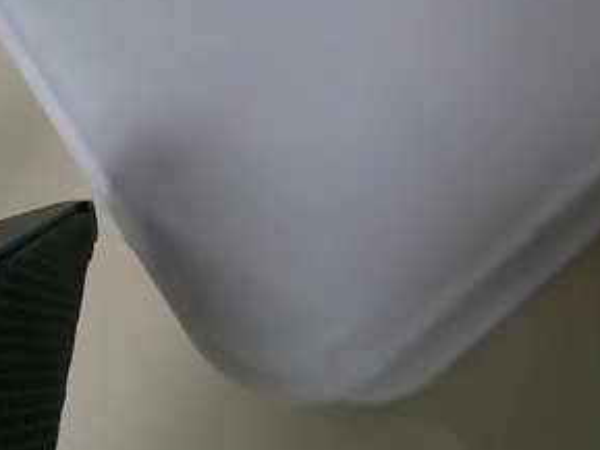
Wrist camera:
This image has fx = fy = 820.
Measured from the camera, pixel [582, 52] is 8.4 cm away.
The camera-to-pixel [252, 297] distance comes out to 9.1 cm.
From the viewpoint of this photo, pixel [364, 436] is 10.2 cm away.
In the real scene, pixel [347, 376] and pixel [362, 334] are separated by 0.5 cm, point to point.
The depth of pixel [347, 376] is 8.8 cm.
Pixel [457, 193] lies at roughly 8.6 cm from the camera.
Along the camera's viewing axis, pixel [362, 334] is 8.7 cm out.
